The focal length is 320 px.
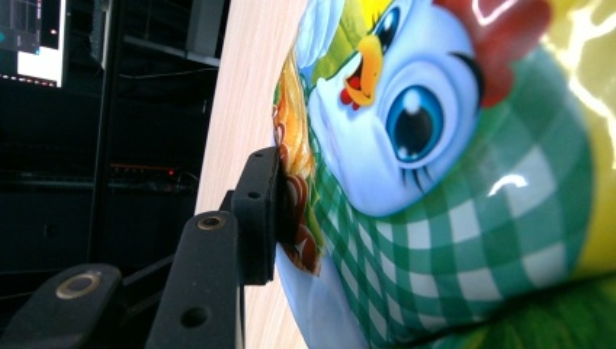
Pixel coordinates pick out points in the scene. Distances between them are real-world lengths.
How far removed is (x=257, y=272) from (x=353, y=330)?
0.030 m

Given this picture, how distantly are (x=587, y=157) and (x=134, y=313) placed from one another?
0.267ft

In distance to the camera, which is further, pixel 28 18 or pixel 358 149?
pixel 28 18

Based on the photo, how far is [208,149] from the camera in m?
0.521

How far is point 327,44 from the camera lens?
7.6cm

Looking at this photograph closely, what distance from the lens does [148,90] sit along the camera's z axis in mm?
1723

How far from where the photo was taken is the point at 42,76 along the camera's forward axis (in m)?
1.322

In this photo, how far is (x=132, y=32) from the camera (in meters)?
1.408

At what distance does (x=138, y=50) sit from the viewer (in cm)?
149.5

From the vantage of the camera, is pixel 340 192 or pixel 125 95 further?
pixel 125 95

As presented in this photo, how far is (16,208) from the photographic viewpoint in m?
1.345

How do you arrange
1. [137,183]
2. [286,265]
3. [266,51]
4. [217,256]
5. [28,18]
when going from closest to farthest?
[217,256] → [286,265] → [266,51] → [28,18] → [137,183]

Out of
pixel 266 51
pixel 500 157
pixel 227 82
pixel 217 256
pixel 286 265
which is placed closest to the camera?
pixel 500 157

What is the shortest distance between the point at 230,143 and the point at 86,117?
1496 millimetres

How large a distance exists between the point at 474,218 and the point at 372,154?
0.88 inches

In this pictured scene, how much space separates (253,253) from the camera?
0.086m

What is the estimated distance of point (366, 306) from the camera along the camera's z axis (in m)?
0.068

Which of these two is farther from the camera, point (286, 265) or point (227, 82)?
point (227, 82)

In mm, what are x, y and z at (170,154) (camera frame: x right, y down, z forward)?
(-797, -116, 1827)

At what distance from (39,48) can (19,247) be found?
0.873 meters

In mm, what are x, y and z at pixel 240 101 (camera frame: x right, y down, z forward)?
(-91, -100, 427)

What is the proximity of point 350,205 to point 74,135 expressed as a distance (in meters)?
1.922

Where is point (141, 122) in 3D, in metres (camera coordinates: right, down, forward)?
(-0.863, -0.270, 1.630)
